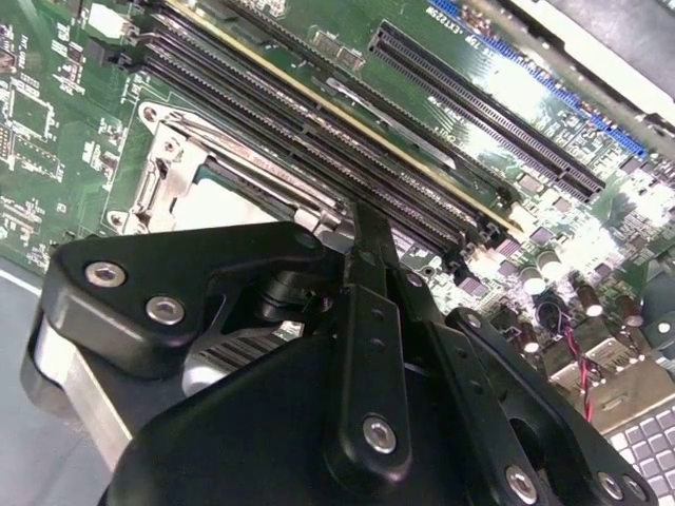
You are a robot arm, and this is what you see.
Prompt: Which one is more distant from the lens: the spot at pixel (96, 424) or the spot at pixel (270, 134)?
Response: the spot at pixel (270, 134)

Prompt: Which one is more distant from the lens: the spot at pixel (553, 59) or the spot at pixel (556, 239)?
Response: the spot at pixel (556, 239)

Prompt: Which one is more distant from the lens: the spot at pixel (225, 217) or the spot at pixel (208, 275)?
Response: the spot at pixel (225, 217)

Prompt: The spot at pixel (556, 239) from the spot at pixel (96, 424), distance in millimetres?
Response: 158 millimeters

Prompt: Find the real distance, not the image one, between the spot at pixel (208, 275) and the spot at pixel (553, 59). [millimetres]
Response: 72 millimeters

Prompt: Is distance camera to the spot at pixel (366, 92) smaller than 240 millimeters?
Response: yes

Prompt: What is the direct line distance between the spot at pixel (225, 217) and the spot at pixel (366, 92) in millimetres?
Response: 75 millimeters

